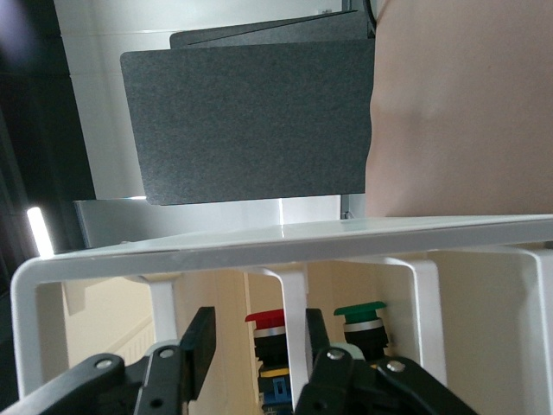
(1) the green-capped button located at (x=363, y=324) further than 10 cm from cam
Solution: yes
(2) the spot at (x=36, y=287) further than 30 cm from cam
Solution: no
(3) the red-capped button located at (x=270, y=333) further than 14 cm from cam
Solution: yes
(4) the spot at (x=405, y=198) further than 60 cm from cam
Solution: no
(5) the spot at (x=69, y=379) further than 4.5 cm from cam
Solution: yes
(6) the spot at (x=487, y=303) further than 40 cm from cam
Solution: no
